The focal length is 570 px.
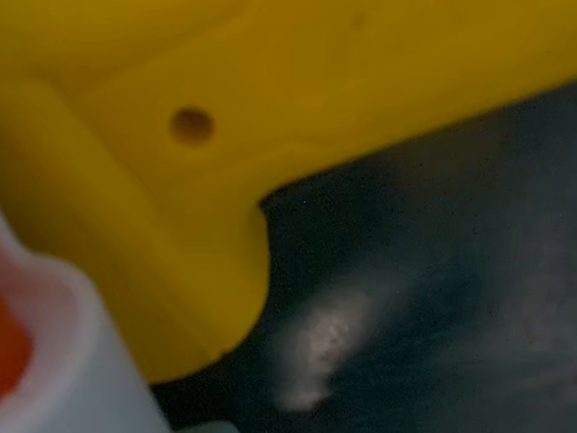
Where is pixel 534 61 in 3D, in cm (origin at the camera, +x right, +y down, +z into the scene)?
(2.0, -1.2, 5.6)

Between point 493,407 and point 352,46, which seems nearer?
point 352,46

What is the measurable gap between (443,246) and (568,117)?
22 mm

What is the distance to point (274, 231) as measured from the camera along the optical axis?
9.2 cm

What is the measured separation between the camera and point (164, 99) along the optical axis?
5.7 centimetres

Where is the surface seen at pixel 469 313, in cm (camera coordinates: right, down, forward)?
(2.6, 1.4, 9.5)

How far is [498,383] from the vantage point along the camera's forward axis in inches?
3.92

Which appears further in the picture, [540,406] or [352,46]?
[540,406]

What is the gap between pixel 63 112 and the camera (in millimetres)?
56

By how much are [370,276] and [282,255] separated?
0.01 m

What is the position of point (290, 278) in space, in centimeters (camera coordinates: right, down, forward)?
(-0.1, 0.9, 9.5)

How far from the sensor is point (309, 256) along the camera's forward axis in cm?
9.4

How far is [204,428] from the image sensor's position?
0.320 feet

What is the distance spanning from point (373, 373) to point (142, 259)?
0.05 m

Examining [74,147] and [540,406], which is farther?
[540,406]

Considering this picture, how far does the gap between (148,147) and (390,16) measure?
2.5cm

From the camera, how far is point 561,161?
0.09m

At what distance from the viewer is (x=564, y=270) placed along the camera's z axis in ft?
0.30

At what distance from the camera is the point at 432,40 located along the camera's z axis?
0.179 feet

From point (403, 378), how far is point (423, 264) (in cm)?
2.0

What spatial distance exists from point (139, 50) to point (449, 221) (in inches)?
2.11
